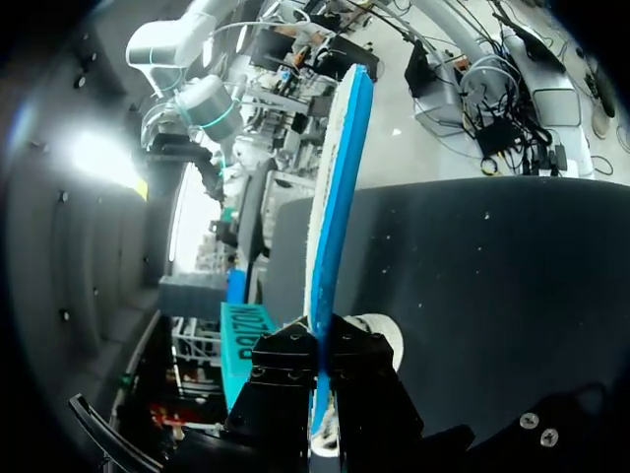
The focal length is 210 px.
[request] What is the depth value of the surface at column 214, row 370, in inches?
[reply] 131.9 in.
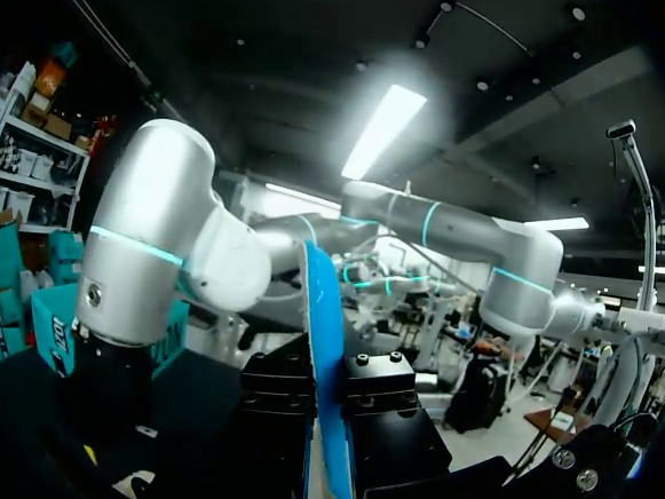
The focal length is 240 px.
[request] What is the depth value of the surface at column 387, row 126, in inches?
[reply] 72.4 in.
